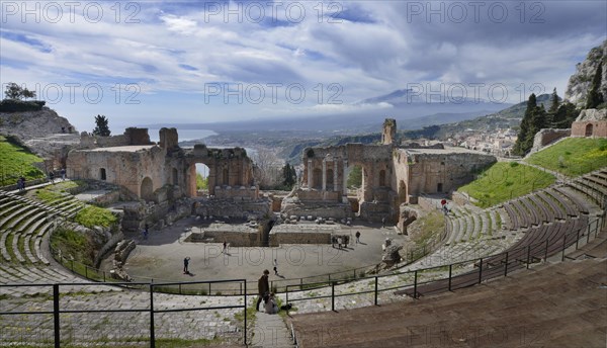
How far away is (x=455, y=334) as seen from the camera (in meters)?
7.43

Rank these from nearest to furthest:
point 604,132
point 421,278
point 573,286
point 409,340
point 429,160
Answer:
point 409,340 → point 573,286 → point 421,278 → point 604,132 → point 429,160

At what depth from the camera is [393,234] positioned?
27.6 meters

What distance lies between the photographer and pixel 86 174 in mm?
29578

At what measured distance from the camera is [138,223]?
86.4 ft

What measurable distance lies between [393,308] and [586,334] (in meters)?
3.85

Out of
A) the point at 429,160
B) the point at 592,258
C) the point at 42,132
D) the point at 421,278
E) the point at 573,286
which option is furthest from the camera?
the point at 42,132

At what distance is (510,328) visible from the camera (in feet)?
24.3

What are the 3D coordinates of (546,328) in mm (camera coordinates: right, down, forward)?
(4739, 3005, 7258)

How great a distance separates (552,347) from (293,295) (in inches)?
318

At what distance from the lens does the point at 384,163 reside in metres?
34.6

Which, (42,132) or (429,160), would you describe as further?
(42,132)

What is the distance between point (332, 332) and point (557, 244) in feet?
30.3

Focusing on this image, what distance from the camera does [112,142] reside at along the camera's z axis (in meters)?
35.9

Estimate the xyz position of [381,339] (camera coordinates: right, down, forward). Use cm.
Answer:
(156, 329, 741)

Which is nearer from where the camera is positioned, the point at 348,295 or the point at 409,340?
the point at 409,340

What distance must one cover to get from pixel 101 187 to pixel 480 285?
27.4m

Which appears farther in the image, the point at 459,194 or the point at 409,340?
the point at 459,194

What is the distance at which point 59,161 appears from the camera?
33.0 m

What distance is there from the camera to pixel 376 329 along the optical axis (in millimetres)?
7961

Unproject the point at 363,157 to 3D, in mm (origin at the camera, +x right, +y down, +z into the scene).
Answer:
(5548, -1538, 34344)

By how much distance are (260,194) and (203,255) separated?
47.3 ft

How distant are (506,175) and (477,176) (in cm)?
351
